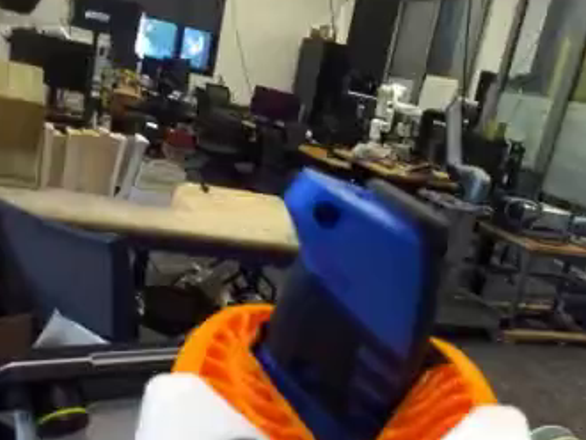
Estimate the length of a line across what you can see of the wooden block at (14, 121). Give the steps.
Actual span ≈ 36.5 cm
Opposite edges: (10, 182), (19, 62)
Apparent span = √((19 - 10)² + (182 - 62)²) = 120 px
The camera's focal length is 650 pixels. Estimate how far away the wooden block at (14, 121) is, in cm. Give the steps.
Depth = focal length · actual span / apparent span = 650 · 36.5 / 120 = 197.7 cm
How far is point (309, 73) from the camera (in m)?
5.38
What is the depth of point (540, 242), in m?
3.67
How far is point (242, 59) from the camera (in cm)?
555.6
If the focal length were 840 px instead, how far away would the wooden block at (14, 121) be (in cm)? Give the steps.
Depth = focal length · actual span / apparent span = 840 · 36.5 / 120 = 255.5 cm
